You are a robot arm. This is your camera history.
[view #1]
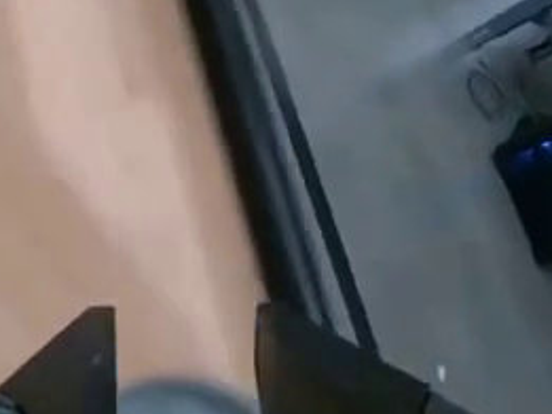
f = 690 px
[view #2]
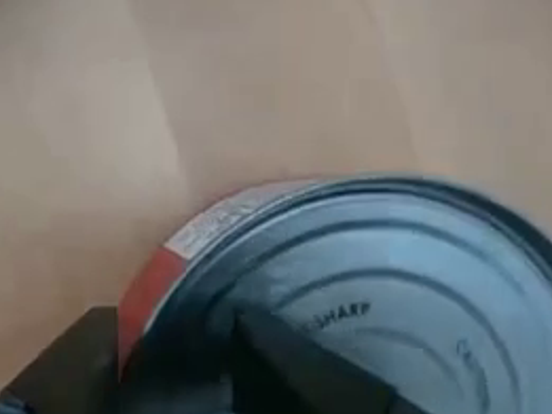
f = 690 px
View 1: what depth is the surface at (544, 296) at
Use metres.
2.65 m

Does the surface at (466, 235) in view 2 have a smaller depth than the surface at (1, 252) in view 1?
yes

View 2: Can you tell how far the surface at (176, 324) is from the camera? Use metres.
0.10 m

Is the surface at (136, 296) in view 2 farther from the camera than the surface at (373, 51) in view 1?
no

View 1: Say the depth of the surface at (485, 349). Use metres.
2.23 m

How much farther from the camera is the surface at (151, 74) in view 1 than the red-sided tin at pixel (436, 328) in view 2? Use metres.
0.21 m

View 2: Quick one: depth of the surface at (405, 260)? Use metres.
0.11 m

